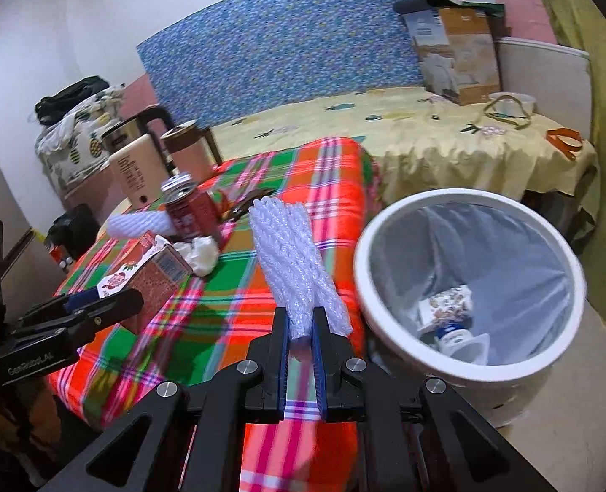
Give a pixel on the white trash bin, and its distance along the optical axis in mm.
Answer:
(470, 367), 129 mm

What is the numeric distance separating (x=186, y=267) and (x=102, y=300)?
0.225 feet

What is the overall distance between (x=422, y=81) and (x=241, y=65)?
1077mm

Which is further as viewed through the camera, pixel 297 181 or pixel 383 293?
pixel 297 181

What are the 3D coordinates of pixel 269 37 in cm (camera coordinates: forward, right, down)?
(111.5, -17.5, -118.6)

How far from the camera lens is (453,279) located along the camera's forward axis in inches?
12.84

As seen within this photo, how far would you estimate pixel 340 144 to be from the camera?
493 mm

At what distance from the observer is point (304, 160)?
18.17 inches

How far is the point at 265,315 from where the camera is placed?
0.711 ft

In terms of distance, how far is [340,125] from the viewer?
34.87 inches

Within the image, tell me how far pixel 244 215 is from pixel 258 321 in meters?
0.188

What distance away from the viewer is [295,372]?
0.169 metres

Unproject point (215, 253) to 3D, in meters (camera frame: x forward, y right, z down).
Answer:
(0.275, -0.096, 0.008)

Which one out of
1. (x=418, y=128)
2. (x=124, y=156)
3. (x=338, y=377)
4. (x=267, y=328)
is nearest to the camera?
(x=338, y=377)

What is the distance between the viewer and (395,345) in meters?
0.163

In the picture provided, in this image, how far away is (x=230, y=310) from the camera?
0.756ft

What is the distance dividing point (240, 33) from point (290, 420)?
1677 millimetres

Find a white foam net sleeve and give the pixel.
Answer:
(292,257)

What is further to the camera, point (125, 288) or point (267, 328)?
point (267, 328)
